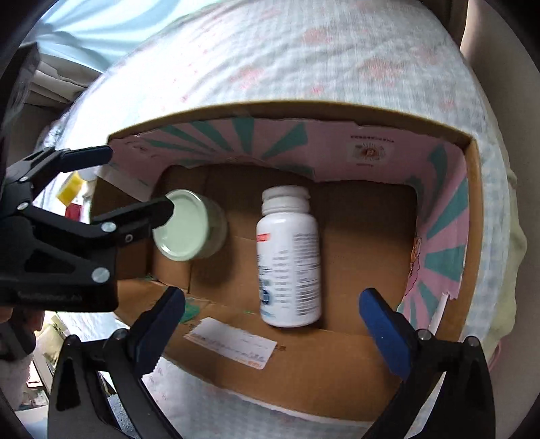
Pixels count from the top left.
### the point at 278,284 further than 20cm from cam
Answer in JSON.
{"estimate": false}

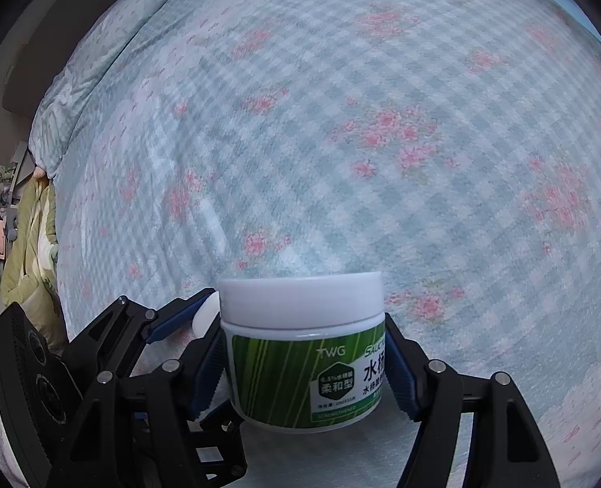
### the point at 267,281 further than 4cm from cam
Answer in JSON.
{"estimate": true}

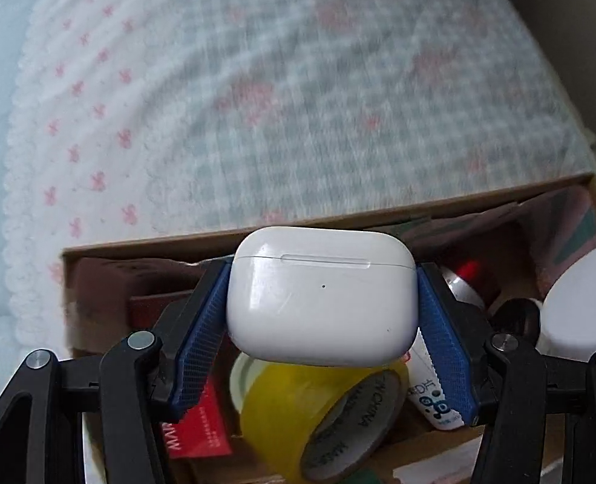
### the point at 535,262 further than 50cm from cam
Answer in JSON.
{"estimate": false}

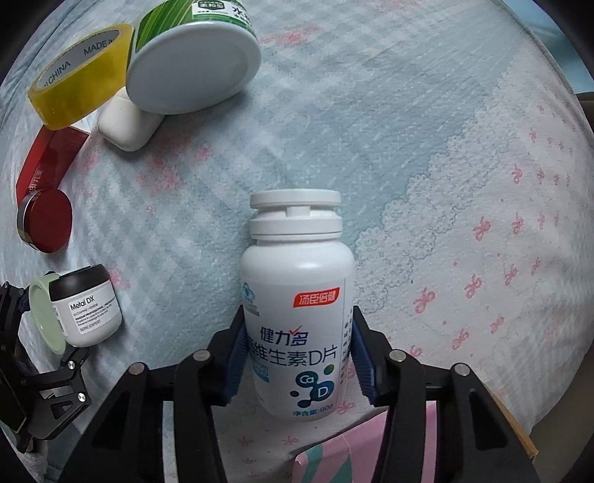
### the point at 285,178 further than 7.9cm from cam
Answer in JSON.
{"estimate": true}

